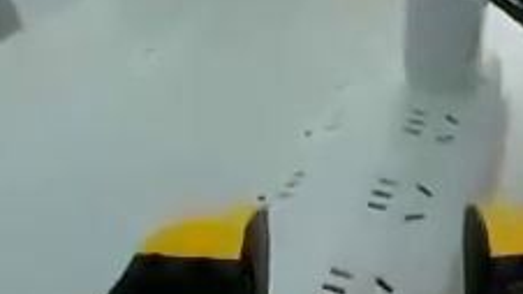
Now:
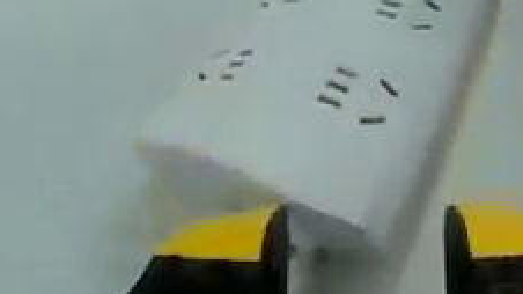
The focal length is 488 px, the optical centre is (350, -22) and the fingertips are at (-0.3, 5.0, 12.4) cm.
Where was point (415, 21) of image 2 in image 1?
[407, 211]
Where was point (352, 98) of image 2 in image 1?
out of view
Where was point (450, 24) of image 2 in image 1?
[444, 208]
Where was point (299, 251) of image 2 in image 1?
out of view
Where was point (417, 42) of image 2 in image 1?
[411, 234]
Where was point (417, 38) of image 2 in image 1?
[410, 229]
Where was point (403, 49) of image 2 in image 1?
[397, 243]
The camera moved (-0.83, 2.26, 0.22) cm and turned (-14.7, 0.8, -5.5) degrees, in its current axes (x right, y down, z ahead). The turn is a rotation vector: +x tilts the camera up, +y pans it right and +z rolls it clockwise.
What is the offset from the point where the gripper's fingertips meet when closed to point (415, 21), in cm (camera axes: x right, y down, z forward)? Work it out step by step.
Same point in image 1: (407, 211)
Lens distortion: too large to triangulate
Depth by eye ≈ 17.6 cm
Right of the camera = (x − centre x) × depth ÷ focal length = (415 − 350) × 17.6 ÷ 488 = 2.3 cm
Down from the camera = (y − centre y) × depth ÷ focal length = (21 − (-22)) × 17.6 ÷ 488 = 1.6 cm
Offset = (right, down, depth) − fingertips = (2.3, 1.6, 17.6) − (-0.3, 5.0, 12.4) = (2.6, -3.4, 5.2) cm
Would the fingertips close on that exact spot? no
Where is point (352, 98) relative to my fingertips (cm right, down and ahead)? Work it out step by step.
Same point in image 1: out of view, so can't triangulate
Depth by eye ≈ 13.7 cm
Right of the camera = (x − centre x) × depth ÷ focal length = (352 − 350) × 13.7 ÷ 488 = 0.1 cm
Down from the camera = (y − centre y) × depth ÷ focal length = (98 − (-22)) × 13.7 ÷ 488 = 3.4 cm
Offset = (right, down, depth) − fingertips = (0.1, 3.4, 13.7) − (-0.3, 5.0, 12.4) = (0.4, -1.6, 1.3) cm
Would the fingertips close on that exact spot? maybe
